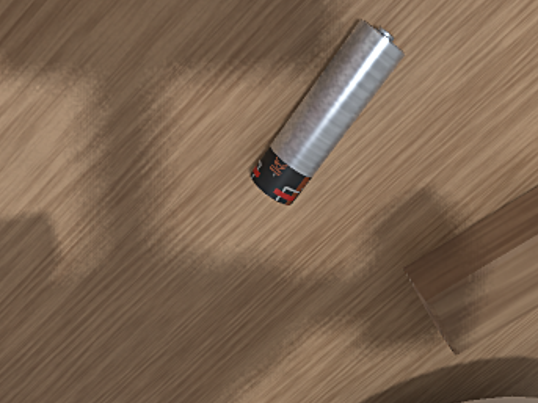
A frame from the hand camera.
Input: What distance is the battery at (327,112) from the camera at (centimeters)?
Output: approx. 15.8 cm
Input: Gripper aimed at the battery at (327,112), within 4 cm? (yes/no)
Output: yes
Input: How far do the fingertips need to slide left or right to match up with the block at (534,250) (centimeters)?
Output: 7.5 cm right
